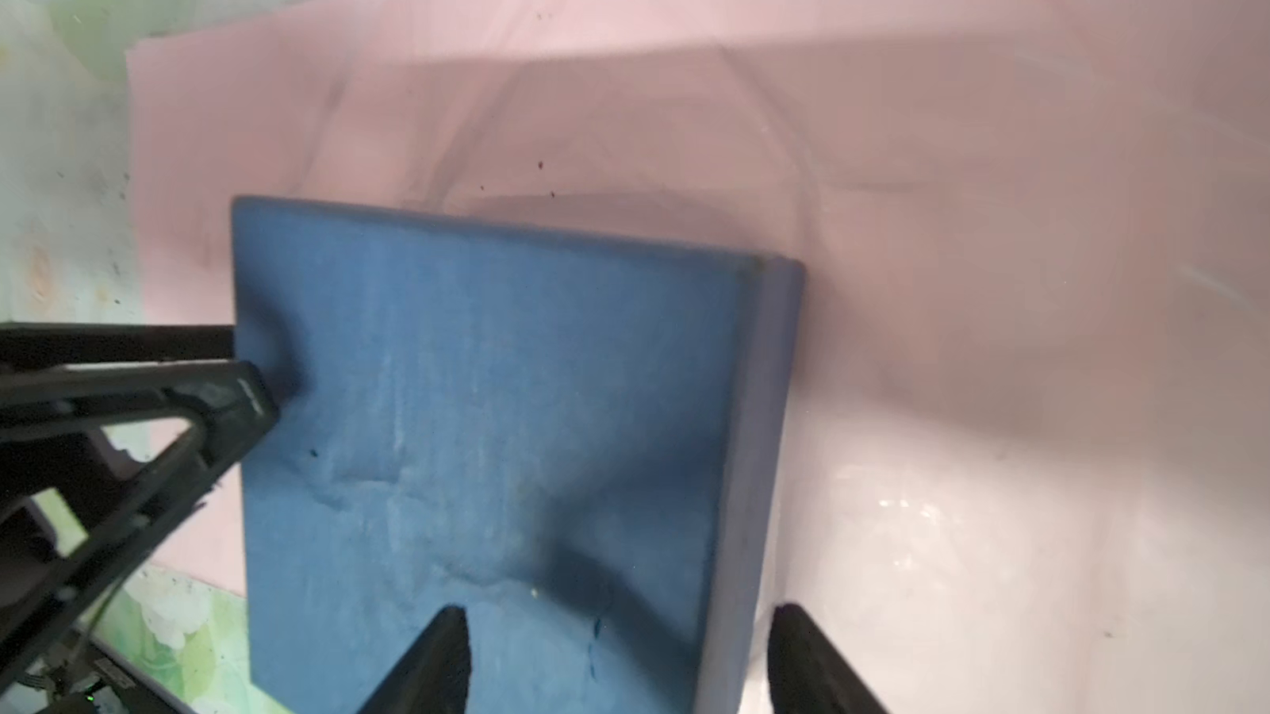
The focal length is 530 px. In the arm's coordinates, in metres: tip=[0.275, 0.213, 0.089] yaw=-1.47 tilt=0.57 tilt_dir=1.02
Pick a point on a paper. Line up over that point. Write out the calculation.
Paper: pixel (1011, 76)
Spot straight below the gripper: (619, 628)
Error right in the image: about 0.063 m
Error up in the image: about 0.101 m
Image right, in the arm's axes = (cos(yaw), sin(yaw)) = (cos(-1.47), sin(-1.47)) = (0.101, -0.995)
Image up, in the arm's axes = (-sin(yaw), cos(yaw)) = (0.995, 0.101)
Move = error right * image right + error up * image up = 0.063 * (0.101, -0.995) + 0.101 * (0.995, 0.101) = (0.107, -0.052) m
New position = tip + move = (0.275, 0.213) + (0.107, -0.052) = (0.382, 0.161) m
Length of the move = sqrt(0.107^2 + (-0.052)^2) = 0.119 m
Lined up already (within 0.02 m)? 0.119 >= 0.02, so no
